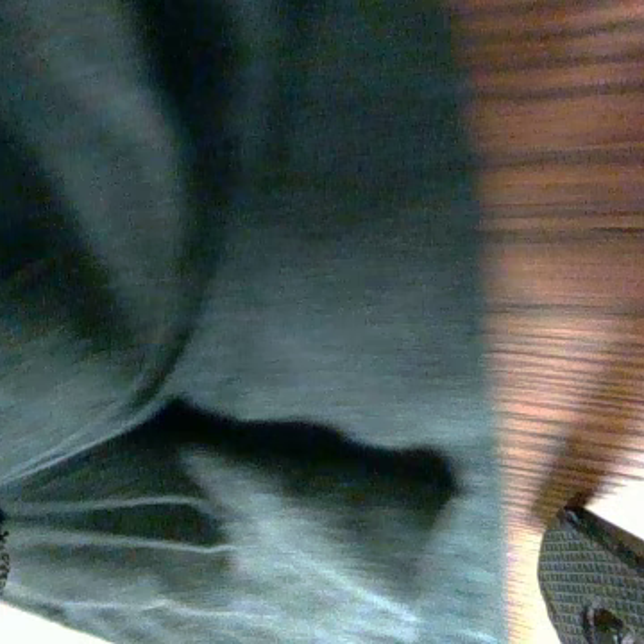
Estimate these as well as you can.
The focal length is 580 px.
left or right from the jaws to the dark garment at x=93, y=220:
left
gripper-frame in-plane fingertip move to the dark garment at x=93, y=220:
left: 2.8 cm, then up: 4.8 cm
